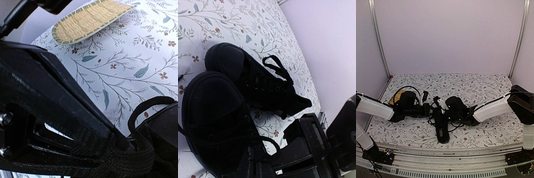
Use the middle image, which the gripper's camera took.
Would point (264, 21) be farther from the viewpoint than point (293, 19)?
No.
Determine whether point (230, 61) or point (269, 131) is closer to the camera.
Point (230, 61).
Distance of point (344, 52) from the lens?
580 millimetres.
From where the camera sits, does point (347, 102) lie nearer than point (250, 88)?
Yes.
